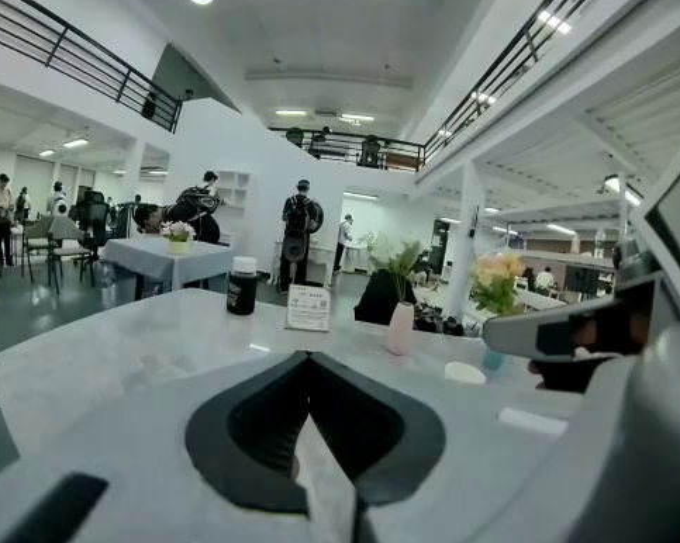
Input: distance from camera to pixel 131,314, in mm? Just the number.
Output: 369
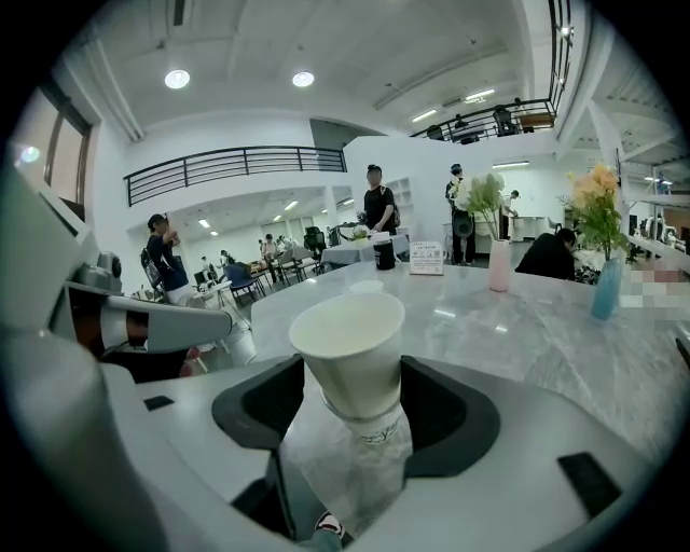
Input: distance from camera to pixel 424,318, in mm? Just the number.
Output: 315
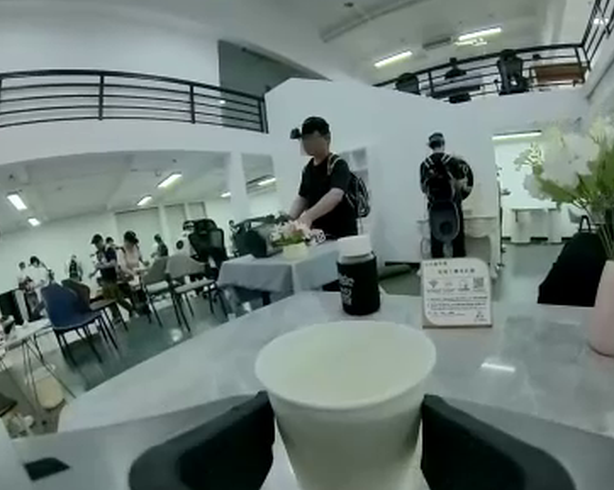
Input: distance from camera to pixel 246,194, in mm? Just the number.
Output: 4663
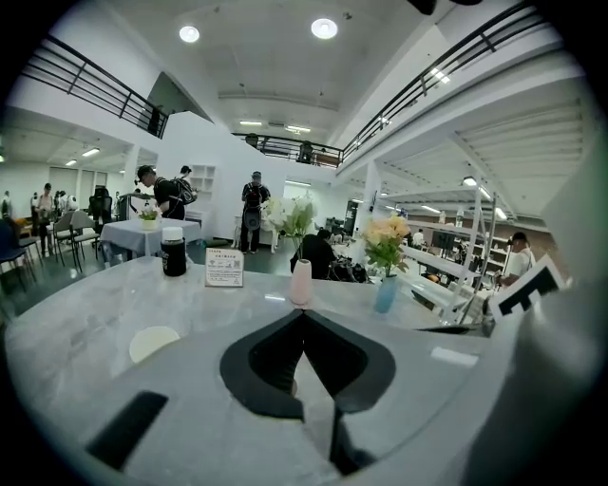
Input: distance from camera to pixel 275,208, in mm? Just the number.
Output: 344
